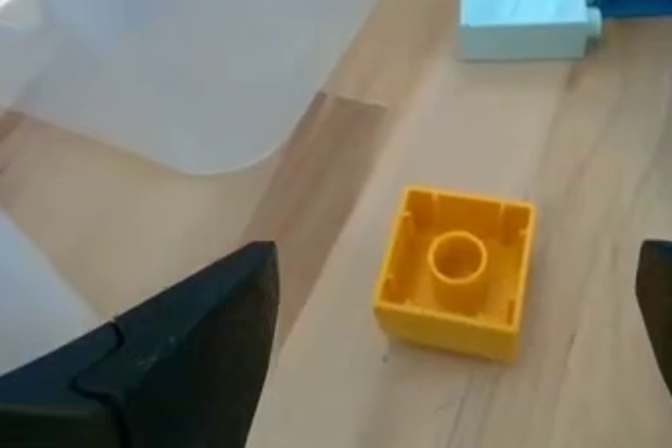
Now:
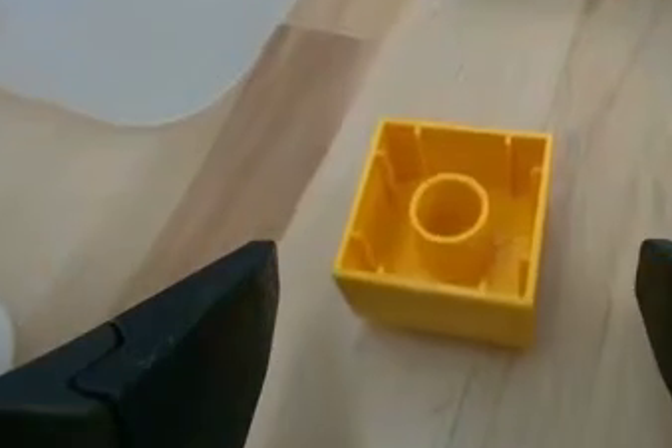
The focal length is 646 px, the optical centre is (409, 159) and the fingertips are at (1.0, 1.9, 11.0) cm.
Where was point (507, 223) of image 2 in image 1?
[500, 271]
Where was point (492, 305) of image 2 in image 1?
[487, 331]
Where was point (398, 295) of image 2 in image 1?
[419, 322]
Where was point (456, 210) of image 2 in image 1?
[462, 259]
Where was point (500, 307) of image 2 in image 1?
[493, 332]
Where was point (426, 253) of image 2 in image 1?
[440, 291]
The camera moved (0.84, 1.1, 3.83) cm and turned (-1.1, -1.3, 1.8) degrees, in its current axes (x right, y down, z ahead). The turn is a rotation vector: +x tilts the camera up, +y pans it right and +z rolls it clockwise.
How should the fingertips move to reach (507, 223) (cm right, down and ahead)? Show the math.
Match in image 1: (500, 271)
Lens distortion: small
Corrected for the turn = (500, 271) rotated by (1.1, 1.3, -1.8) degrees = (518, 255)
Disparity in y = 255 - 223 = 32 px
Pixels from centre = 255 - 159 = 96 px
Depth = (focal length × move down - pixels from centre × move ahead) / disparity = (646 × 1.1 - 96 × 3.83) / 32 = (710.6 - 367.68) / 32 = 342.92 / 32 = 10.7 cm
Right of the camera = (x - centre x) × depth / focal length = (507 - 409) × 10.7 / 646 = 1.6 cm
Down from the camera = (y - centre y) × depth / focal length = (223 - 159) × 10.7 / 646 = 1.1 cm
From the fingertips = (right, down, depth) - fingertips = (1.6, 1.1, 10.7) - (1.0, 1.9, 11.0) = (0.6, -0.8, -0.3) cm
Would the fingertips close on that exact spot? yes
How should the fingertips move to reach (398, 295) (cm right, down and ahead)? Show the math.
Match in image 1: (419, 322)
Lens distortion: small
Corrected for the turn = (419, 322) rotated by (1.1, 1.3, -1.8) degrees = (438, 308)
Disparity in x = 438 - 398 = 40 px
Pixels from centre = 438 - 409 = 29 px
Depth = (focal length × move right - pixels from centre × move ahead) / disparity = (646 × 0.84 - 29 × 3.83) / 40 = (542.64 - 111.07) / 40 = 431.57 / 40 = 10.8 cm
Right of the camera = (x - centre x) × depth / focal length = (398 - 409) × 10.8 / 646 = -0.2 cm
Down from the camera = (y - centre y) × depth / focal length = (295 - 159) × 10.8 / 646 = 2.3 cm
From the fingertips = (right, down, depth) - fingertips = (-0.2, 2.3, 10.8) - (1.0, 1.9, 11.0) = (-1.2, 0.4, -0.2) cm
Would the fingertips close on that exact spot? yes
